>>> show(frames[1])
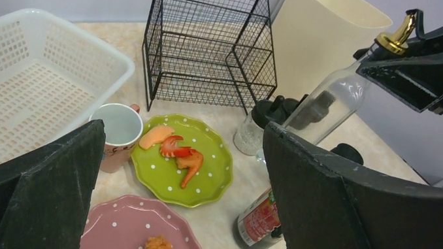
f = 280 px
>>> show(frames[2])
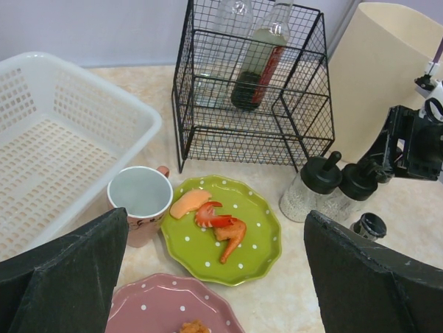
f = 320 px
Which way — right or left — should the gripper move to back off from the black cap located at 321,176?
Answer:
left
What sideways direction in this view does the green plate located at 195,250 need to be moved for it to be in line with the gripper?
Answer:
right
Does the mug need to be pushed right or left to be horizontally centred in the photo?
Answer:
right
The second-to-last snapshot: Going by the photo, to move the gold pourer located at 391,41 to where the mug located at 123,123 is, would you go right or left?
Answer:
left
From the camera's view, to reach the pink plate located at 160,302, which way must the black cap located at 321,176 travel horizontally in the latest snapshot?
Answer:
left
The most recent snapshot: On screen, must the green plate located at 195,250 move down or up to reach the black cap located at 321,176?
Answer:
up
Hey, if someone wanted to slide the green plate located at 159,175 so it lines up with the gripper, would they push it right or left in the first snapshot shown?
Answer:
right
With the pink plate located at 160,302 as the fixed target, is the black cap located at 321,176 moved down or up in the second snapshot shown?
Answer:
down
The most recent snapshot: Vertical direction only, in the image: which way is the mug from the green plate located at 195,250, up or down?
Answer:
up
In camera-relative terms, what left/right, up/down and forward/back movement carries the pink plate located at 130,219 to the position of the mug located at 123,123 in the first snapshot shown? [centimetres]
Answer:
left 1.9 cm, up 14.1 cm, forward 4.4 cm
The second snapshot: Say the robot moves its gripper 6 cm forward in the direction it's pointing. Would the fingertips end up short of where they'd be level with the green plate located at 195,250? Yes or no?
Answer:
yes
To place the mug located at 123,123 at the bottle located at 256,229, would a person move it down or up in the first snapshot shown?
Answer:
down
